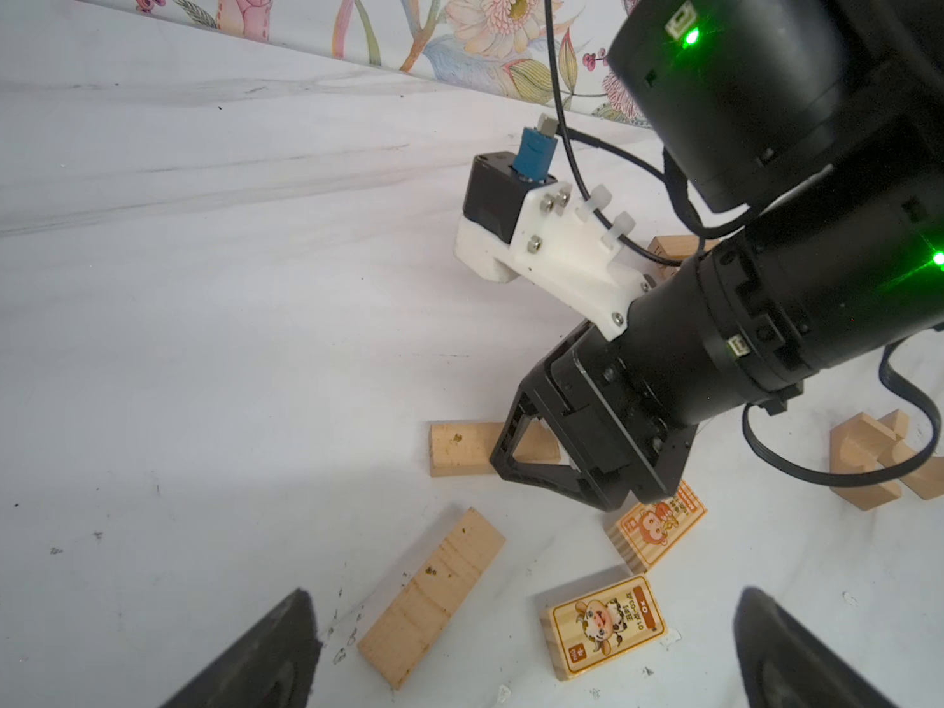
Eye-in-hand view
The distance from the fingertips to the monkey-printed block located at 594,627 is 13.9 cm.
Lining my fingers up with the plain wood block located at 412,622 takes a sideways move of 4.9 cm to the left.
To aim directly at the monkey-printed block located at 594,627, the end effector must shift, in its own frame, down.
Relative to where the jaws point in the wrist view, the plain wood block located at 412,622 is 9.2 cm down.
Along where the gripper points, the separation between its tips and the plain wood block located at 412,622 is 6.3 cm.
